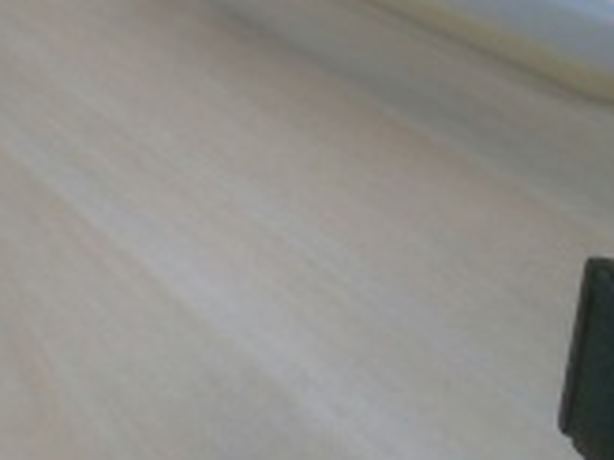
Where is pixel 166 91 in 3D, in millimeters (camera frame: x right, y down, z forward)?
(-43, -42, 245)

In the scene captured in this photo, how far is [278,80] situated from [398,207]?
0.060 metres

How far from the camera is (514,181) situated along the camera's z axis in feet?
0.704

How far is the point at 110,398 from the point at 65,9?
154mm

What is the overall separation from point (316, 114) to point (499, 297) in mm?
76

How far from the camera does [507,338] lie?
0.187 meters

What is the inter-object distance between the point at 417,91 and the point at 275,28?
53mm

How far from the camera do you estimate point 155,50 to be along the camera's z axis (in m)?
0.258

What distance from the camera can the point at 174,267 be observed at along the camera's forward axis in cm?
20.4

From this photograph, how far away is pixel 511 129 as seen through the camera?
8.90 inches

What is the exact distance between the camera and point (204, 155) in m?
0.227

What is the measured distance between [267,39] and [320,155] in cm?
5.3

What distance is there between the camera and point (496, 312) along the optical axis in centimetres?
19.1

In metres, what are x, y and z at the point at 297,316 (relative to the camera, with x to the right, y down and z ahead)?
(-0.003, 0.020, 0.193)

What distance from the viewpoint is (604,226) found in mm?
204

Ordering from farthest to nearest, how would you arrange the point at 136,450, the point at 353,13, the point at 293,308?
the point at 353,13, the point at 293,308, the point at 136,450

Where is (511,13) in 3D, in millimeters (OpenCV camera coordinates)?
(54, -59, 232)

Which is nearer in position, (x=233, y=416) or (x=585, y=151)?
(x=233, y=416)

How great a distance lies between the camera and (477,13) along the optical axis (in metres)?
0.239

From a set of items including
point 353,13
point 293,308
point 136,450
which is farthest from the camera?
point 353,13

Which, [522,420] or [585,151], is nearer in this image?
[522,420]

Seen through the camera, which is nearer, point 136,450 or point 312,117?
point 136,450

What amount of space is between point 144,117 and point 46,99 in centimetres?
3.5
